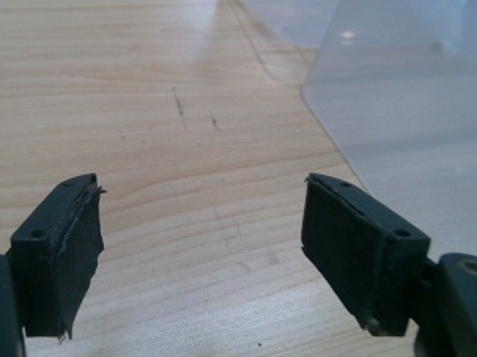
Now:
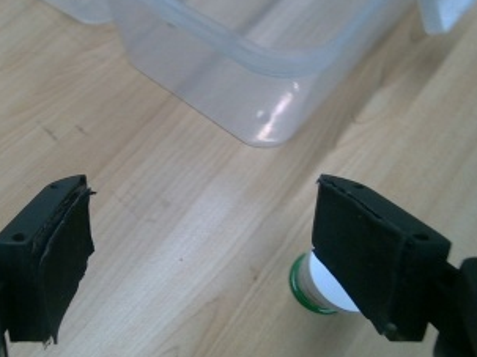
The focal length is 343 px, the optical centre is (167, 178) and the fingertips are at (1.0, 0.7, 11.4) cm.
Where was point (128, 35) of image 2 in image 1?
[321, 73]
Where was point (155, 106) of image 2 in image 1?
[311, 149]
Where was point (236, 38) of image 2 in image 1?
out of view
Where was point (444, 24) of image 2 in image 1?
out of view
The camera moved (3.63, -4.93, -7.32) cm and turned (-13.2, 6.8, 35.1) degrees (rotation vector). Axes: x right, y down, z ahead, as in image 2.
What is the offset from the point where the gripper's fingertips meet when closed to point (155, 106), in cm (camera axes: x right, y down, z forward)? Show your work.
In image 1: (311, 149)
Lens distortion: small
With the camera's turn undone = (311, 149) rotated by (13.2, -6.8, -35.1) degrees = (208, 4)
Parallax in y = 4 - 106 = -102 px
Pixels from centre = 4 - 178 = -174 px
Depth = (focal length * move down - pixels from centre * move ahead) / parallax = (343 * (-4.93) - (-174) * (-7.32)) / (-102) = (-1690.99 - 1273.68) / (-102) = -2964.67 / (-102) = 29.1 cm
Right of the camera = (x - centre x) * depth / focal length = (155 - 167) * 29.1 / 343 = -1.0 cm
Down from the camera = (y - centre y) * depth / focal length = (106 - 178) * 29.1 / 343 = -6.1 cm
Offset = (right, down, depth) - fingertips = (-1.0, -6.1, 29.1) - (1.0, 0.7, 11.4) = (-2.0, -6.8, 17.7) cm
Between the fingers? no
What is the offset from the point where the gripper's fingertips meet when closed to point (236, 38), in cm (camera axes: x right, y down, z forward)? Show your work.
In image 1: out of view, so can't triangulate
Estimated depth ≈ 18.5 cm
Right of the camera = (x - centre x) * depth / focal length = (236 - 167) * 18.5 / 343 = 3.7 cm
Down from the camera = (y - centre y) * depth / focal length = (38 - 178) * 18.5 / 343 = -7.6 cm
Offset = (right, down, depth) - fingertips = (3.7, -7.6, 18.5) - (1.0, 0.7, 11.4) = (2.7, -8.3, 7.1) cm
Between the fingers? no
